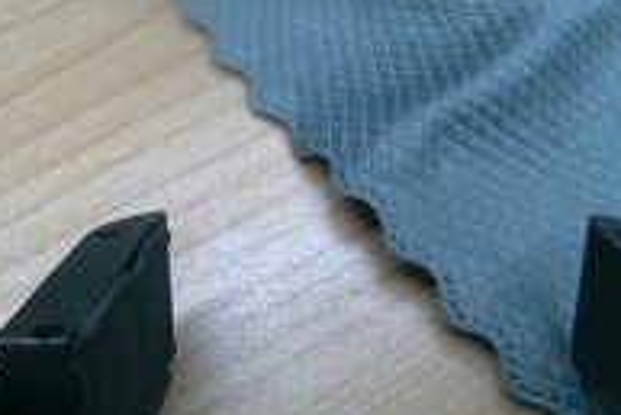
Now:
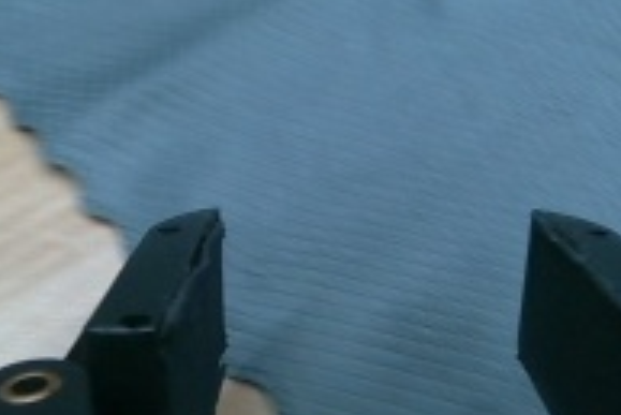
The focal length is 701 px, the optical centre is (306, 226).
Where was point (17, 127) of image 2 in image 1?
[302, 156]
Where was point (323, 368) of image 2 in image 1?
out of view
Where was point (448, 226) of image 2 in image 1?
out of view
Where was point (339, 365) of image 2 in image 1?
out of view
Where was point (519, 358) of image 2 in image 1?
on the gripper
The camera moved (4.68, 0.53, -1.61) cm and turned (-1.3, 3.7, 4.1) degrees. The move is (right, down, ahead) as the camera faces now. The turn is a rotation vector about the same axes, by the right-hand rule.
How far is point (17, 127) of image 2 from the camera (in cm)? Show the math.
Match in image 1: (302, 156)
Lens distortion: small
With the camera's turn undone = (302, 156) rotated by (1.3, -3.7, -4.1) degrees = (251, 142)
Disparity in x = 251 - 17 = 234 px
Pixels from centre = 251 - 306 = -55 px
Depth = (focal length * move right - pixels from centre * move ahead) / disparity = (701 * 4.68 - (-55) * (-1.61)) / 234 = (3280.68 - 88.55) / 234 = 3192.13 / 234 = 13.6 cm
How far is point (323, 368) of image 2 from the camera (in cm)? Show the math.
Match in image 1: out of view, so can't triangulate
Depth ~ 11.8 cm
